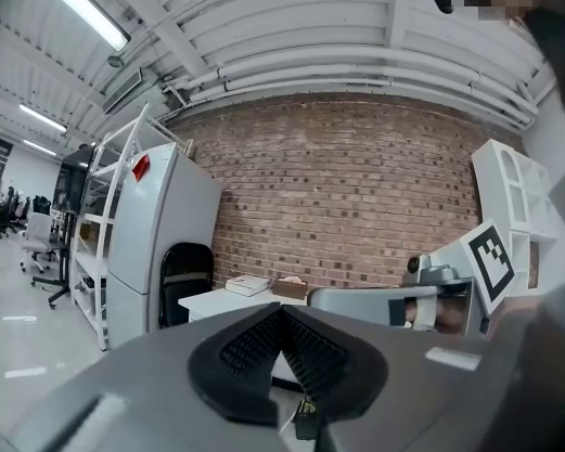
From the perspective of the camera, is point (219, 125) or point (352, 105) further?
point (219, 125)

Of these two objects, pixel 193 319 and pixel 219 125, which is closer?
pixel 193 319

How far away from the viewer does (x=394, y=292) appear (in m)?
0.107

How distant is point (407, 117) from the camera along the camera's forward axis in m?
1.115

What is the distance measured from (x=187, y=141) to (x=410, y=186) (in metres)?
2.198

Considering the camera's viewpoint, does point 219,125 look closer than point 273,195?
No

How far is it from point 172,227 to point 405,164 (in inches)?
66.36

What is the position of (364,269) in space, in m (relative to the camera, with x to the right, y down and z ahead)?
(0.555, 0.292, 1.019)

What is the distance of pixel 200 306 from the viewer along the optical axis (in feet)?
2.076

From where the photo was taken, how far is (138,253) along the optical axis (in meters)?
0.723

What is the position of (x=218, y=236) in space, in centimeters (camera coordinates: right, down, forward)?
(-54.0, 9.2, 132.8)

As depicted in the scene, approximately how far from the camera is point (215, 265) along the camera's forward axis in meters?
1.288

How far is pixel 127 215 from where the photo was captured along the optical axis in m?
0.802

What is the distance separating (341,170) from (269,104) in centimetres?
106.9

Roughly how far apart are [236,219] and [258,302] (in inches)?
28.41

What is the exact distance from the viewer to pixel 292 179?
49.51 inches

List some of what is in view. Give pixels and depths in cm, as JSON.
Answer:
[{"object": "desk", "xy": [227, 301], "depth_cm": 75.4}]

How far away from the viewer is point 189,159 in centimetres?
92.6
